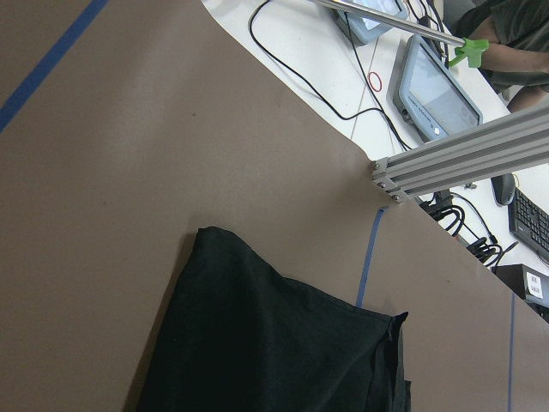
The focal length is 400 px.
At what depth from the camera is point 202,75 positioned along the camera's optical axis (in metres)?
0.404

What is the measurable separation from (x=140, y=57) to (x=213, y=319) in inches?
9.69

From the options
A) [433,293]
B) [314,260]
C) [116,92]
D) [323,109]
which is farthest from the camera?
[323,109]

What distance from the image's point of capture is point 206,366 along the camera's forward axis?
339mm

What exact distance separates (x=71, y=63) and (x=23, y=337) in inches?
8.41

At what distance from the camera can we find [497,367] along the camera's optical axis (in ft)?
2.166

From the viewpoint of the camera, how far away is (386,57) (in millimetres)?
847

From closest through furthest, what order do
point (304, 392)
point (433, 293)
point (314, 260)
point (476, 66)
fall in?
1. point (304, 392)
2. point (314, 260)
3. point (433, 293)
4. point (476, 66)

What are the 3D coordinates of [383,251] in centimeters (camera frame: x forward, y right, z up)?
(53.0, 14.4, -5.8)

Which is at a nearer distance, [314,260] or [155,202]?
[155,202]

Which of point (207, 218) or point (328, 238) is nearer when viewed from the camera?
point (207, 218)

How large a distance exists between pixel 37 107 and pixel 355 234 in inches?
14.29

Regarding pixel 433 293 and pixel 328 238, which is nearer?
pixel 328 238

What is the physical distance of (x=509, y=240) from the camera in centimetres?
104.2

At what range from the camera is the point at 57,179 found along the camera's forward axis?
30.1 centimetres

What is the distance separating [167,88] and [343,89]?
0.429 meters

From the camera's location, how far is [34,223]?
285 millimetres

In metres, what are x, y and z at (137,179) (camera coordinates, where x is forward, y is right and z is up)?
(0.340, -0.117, 0.024)

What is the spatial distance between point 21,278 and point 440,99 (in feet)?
2.910

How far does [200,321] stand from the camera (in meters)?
0.345

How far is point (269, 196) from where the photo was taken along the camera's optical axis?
429 mm

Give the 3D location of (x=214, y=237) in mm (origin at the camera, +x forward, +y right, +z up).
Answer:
(363, -55, -26)

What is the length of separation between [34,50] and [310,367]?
37.7 centimetres
